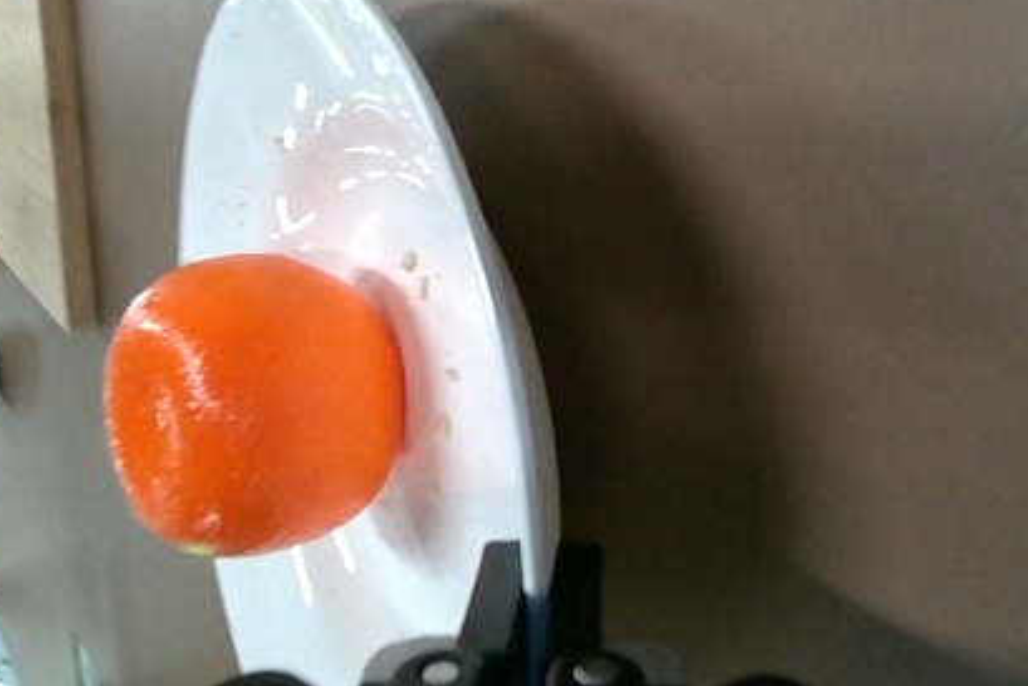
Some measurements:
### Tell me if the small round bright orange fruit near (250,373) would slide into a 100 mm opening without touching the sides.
yes

